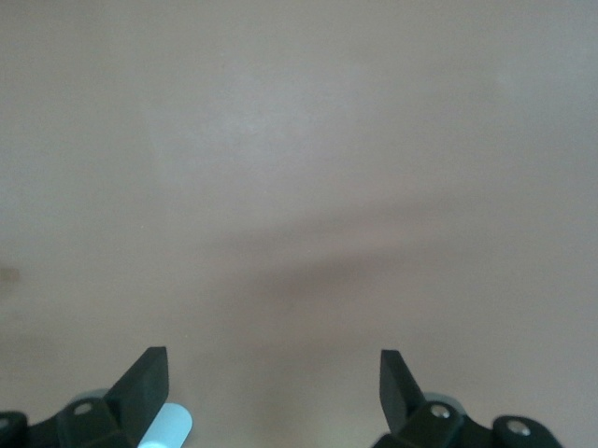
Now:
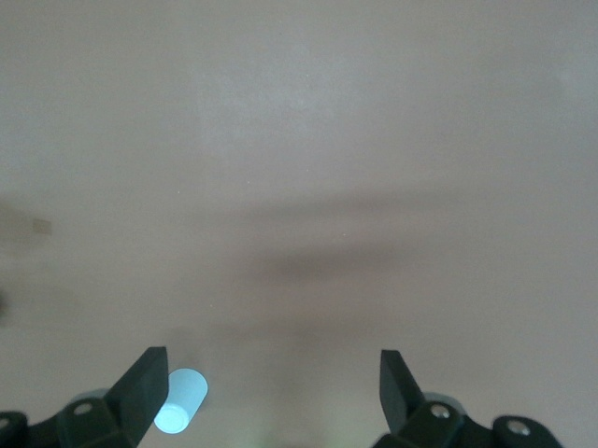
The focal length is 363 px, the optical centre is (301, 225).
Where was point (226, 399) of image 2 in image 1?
[213, 430]
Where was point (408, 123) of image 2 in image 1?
[357, 136]
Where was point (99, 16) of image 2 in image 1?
[48, 67]
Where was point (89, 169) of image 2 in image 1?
[52, 214]
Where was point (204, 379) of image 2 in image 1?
[188, 413]
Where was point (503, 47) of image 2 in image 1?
[437, 55]
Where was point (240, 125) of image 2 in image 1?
[195, 156]
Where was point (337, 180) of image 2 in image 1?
[296, 199]
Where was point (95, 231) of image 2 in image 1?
[64, 275]
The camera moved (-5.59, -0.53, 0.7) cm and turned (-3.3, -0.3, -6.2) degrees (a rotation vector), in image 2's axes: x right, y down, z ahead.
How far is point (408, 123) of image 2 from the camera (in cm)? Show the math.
In image 1: (357, 136)
Lens distortion: small
Corrected for the turn = (357, 136) rotated by (3.3, 0.3, 6.2) degrees = (370, 120)
Shift in x = 370 − 408 = -38 px
Pixels from centre = 370 − 301 = 69 px
Depth = (focal length × move right − pixels from centre × move ahead) ÷ shift = (363 × (-5.59) − 69 × 0.7) ÷ (-38) = (-2029.17 − 48.3) ÷ (-38) = -2077.47 ÷ (-38) = 54.7 cm
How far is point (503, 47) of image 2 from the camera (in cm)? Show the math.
In image 1: (437, 55)
Lens distortion: small
Corrected for the turn = (437, 55) rotated by (3.3, 0.3, 6.2) degrees = (462, 45)
Shift in x = 462 − 503 = -41 px
Pixels from centre = 462 − 301 = 161 px
Depth = (focal length × move right − pixels from centre × move ahead) ÷ shift = (363 × (-5.59) − 161 × 0.7) ÷ (-41) = (-2029.17 − 112.7) ÷ (-41) = -2141.87 ÷ (-41) = 52.2 cm
